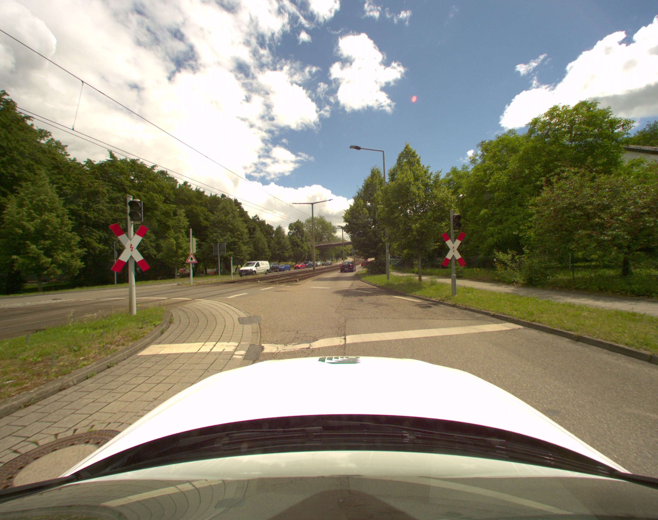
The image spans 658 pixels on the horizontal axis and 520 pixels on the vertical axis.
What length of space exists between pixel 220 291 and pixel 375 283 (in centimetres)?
881

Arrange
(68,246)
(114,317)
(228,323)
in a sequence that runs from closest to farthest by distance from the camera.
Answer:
(228,323), (114,317), (68,246)

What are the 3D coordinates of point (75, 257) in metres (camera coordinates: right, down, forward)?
(-19.90, -0.20, 20.57)

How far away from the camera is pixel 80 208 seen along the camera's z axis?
22.3 metres

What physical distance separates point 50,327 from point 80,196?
76.0 feet

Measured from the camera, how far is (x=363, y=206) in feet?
72.6

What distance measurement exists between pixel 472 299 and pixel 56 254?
2655cm

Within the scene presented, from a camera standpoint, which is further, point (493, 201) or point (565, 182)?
point (493, 201)

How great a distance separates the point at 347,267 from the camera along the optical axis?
103ft

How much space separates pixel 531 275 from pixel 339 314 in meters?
8.62

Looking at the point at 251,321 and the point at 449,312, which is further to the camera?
the point at 449,312

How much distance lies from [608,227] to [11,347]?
15164 millimetres

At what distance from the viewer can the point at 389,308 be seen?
26.2 ft

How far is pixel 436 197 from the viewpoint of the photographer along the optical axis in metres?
12.3

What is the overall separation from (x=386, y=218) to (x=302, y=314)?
8.47 m

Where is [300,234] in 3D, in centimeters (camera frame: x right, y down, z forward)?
(-745, -656, 6803)

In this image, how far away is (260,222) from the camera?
61.2 metres

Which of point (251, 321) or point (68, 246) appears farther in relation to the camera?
point (68, 246)

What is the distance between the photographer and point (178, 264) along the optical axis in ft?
89.5

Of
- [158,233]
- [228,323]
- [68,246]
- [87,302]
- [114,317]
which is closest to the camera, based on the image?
[228,323]

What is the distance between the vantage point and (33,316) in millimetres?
8183

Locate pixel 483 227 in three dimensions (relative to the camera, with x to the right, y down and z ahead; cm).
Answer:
(1019, -209, 1648)

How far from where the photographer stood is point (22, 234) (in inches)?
688
